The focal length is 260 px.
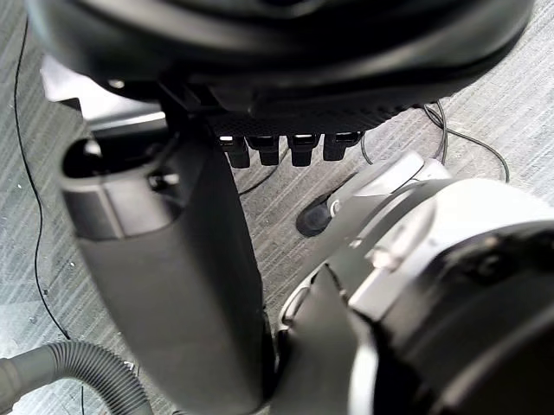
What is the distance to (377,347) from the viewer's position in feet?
0.23

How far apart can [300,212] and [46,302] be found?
876 mm

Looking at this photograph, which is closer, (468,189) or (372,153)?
(468,189)

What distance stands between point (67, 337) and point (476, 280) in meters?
1.11

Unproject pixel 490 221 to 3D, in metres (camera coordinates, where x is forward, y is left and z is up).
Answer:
(0.086, -0.068, -0.004)

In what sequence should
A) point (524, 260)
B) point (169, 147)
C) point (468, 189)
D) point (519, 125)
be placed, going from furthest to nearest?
point (519, 125) → point (468, 189) → point (524, 260) → point (169, 147)

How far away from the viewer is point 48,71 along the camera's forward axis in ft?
0.15

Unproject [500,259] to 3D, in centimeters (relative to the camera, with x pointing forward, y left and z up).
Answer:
(7.4, -6.1, -1.4)

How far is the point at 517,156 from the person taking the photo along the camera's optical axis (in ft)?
1.73

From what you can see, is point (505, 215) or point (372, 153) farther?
point (372, 153)

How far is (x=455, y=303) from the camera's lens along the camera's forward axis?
0.07m

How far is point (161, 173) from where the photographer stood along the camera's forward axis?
0.04 m

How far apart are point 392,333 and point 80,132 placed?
957 millimetres

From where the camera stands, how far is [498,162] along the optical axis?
53.7 cm

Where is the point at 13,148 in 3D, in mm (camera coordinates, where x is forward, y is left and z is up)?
(829, 858, 199)

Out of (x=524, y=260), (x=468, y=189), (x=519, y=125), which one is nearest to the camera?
(x=524, y=260)

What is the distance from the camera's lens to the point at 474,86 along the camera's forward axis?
0.53 metres

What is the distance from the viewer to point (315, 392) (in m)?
0.07

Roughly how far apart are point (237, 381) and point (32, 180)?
1087 millimetres

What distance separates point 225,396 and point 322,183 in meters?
0.57

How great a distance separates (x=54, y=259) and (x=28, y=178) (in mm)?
271

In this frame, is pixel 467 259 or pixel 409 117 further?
pixel 409 117

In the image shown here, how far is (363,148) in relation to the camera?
0.59 metres
